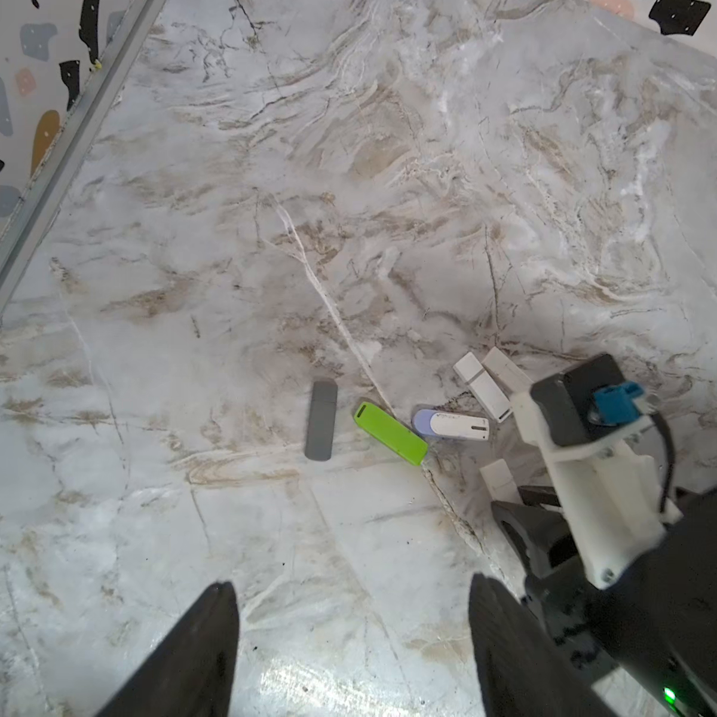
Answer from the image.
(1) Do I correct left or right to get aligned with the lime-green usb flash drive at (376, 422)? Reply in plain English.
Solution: Right, judging by the image.
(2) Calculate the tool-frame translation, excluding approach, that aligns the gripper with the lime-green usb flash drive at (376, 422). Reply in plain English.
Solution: It's 1 centimeter right and 7 centimeters down in the gripper's frame.
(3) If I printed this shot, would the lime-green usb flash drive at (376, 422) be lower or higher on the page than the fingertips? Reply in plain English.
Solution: In the shot, the lime-green usb flash drive at (376, 422) appears higher than the fingertips.
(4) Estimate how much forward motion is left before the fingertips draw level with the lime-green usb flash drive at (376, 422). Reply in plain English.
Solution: Approximately 18 centimeters.
